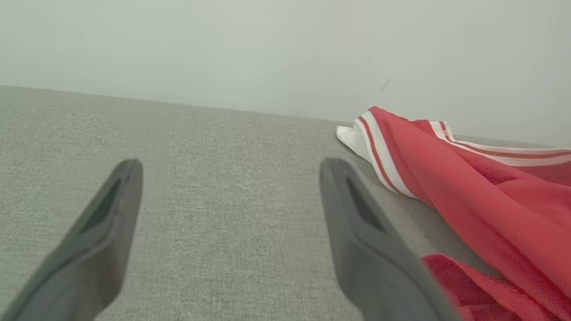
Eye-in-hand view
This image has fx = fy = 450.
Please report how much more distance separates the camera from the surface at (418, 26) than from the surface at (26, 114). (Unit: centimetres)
roughly 26.2 centimetres
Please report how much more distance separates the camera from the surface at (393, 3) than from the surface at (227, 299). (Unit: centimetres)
roughly 37.4 centimetres
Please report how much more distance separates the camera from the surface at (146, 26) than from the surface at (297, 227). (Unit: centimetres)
roughly 27.4 centimetres
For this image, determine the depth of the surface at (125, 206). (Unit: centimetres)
roughly 8.8 centimetres
